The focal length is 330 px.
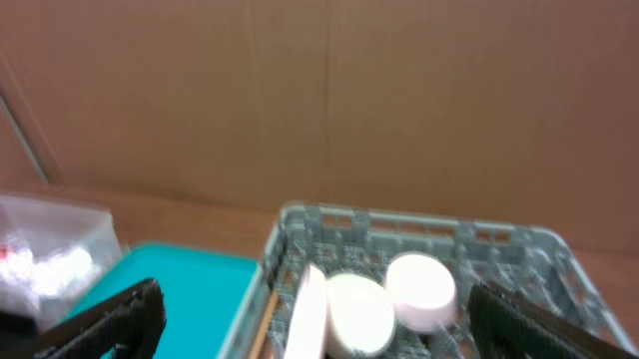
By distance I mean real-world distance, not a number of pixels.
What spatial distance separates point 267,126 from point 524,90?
468 mm

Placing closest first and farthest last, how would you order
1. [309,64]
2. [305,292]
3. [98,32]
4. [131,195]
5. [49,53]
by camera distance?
[305,292], [309,64], [98,32], [49,53], [131,195]

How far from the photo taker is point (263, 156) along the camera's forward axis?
71.4 cm

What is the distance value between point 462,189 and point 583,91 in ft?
0.810

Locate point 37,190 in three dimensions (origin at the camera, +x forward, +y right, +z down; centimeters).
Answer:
(90.1, -78.4, 3.6)

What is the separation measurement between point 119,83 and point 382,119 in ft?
1.893

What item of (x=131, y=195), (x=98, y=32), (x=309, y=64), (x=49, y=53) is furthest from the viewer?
(x=131, y=195)

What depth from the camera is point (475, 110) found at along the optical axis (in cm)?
55.8

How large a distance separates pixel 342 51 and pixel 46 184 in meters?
0.933

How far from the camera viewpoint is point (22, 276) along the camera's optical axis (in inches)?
21.88

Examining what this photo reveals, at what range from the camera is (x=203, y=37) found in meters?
0.609

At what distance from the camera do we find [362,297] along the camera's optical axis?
439mm

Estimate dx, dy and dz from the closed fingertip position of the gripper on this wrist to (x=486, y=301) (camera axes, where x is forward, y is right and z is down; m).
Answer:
(-0.009, 0.046, -0.002)

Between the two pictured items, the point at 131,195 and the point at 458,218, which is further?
the point at 131,195

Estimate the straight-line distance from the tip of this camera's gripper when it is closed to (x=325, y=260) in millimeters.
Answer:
543

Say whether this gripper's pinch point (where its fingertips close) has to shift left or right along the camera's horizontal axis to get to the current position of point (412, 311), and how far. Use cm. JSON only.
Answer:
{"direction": "right", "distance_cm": 13.4}

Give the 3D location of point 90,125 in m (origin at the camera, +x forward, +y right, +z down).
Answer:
(0.793, -0.558, -0.131)

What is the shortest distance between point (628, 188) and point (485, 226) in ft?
0.855

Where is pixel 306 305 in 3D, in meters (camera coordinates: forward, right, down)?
(0.323, -0.010, 0.128)

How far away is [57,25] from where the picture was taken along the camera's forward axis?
67.3 cm

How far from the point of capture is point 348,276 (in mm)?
456

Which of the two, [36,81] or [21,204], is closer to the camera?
[21,204]

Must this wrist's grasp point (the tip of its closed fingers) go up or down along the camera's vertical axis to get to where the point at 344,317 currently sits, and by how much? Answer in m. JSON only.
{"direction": "down", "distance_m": 0.147}

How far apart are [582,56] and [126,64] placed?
0.828 meters

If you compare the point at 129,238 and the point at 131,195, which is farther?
the point at 131,195

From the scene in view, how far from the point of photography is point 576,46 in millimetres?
479

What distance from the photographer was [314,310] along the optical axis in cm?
32.1
